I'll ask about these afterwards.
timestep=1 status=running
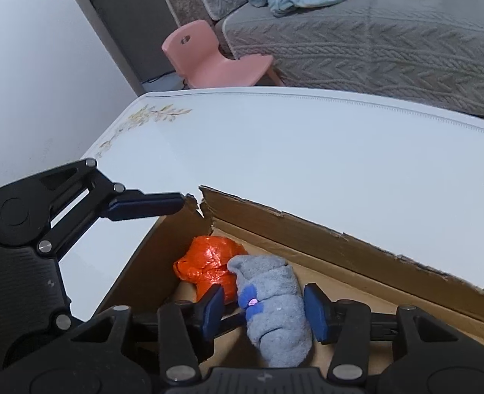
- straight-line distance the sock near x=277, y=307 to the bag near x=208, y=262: 3 in
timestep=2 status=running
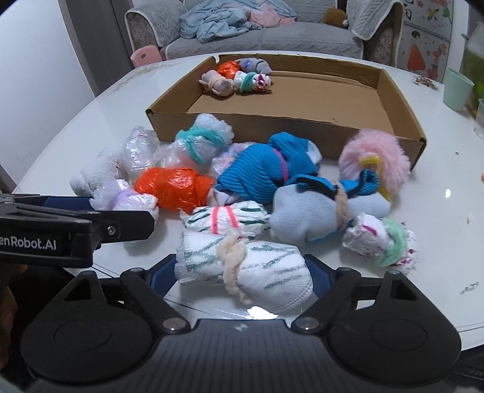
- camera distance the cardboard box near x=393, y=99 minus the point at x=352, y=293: 6 in
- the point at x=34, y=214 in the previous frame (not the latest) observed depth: 5 in
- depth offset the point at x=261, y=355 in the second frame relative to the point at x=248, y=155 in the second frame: -5 in
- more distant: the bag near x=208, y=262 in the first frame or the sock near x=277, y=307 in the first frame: the bag
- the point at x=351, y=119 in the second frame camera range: 10 in
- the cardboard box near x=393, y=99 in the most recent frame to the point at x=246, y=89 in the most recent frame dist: 9 in
